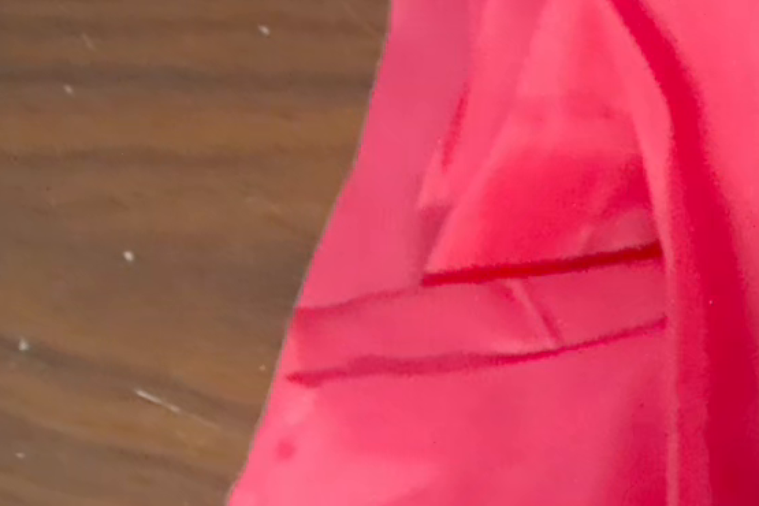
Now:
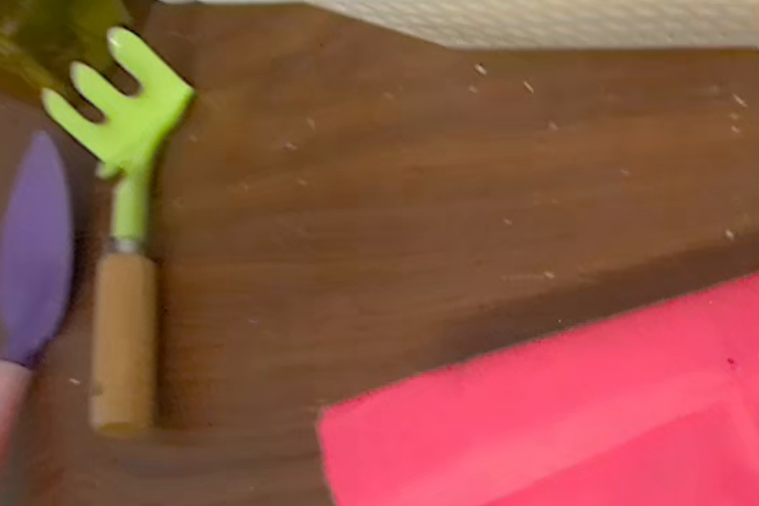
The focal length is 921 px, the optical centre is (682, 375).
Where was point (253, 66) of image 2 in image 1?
out of view
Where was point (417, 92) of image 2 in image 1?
out of view
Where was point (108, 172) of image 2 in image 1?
out of view
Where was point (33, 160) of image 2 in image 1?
out of view
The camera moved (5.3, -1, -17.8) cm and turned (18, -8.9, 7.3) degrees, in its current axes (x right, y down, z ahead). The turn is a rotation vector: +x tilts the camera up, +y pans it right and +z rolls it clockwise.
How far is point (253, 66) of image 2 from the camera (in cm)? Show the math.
In image 1: out of view, so can't triangulate
Estimated depth: about 45.6 cm
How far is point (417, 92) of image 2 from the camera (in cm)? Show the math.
In image 1: out of view, so can't triangulate
Estimated depth: about 38.7 cm
